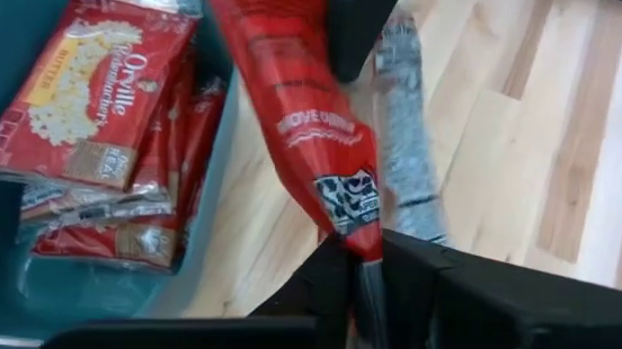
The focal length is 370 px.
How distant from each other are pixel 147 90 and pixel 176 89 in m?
0.029

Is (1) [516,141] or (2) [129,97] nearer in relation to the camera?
(2) [129,97]

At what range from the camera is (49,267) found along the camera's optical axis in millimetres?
317

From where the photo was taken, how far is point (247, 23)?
0.342ft

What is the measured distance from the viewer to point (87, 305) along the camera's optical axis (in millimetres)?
305

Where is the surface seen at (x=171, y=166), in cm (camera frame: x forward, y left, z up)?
(28.9, 10.9, 0.6)

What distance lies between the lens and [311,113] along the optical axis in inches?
3.90

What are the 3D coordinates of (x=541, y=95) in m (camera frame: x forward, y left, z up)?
(0.410, -0.266, 0.092)

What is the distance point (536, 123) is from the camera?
0.394 metres

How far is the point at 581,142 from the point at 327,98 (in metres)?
0.404

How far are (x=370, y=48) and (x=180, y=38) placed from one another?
23.2 centimetres

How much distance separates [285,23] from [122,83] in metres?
0.220

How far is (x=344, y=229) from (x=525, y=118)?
0.390m

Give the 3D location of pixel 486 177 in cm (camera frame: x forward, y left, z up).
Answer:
(36.5, -17.9, -0.3)

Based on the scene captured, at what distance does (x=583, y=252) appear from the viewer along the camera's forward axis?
1.088ft

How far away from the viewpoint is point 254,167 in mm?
369

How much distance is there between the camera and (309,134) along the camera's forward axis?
0.318 ft

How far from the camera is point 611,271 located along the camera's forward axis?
1.063ft

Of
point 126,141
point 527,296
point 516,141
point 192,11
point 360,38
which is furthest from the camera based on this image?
point 516,141

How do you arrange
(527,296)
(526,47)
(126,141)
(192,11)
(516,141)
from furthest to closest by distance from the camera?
1. (526,47)
2. (516,141)
3. (192,11)
4. (126,141)
5. (527,296)

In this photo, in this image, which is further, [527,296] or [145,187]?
[145,187]

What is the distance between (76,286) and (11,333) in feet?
0.240

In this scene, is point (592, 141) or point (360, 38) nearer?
point (360, 38)
